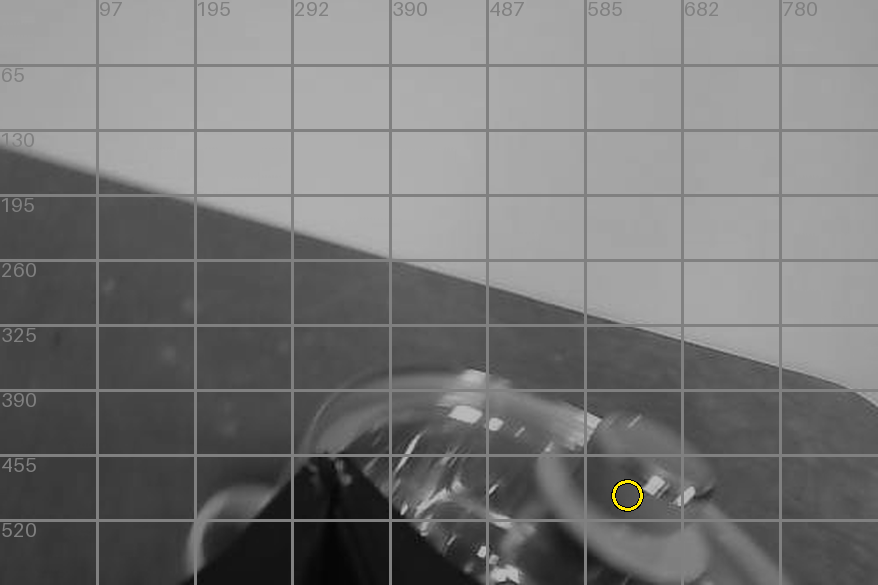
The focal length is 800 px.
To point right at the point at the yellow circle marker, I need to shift ten centimetres to the right and nine centimetres down.
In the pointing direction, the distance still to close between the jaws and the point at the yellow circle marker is thirteen centimetres.
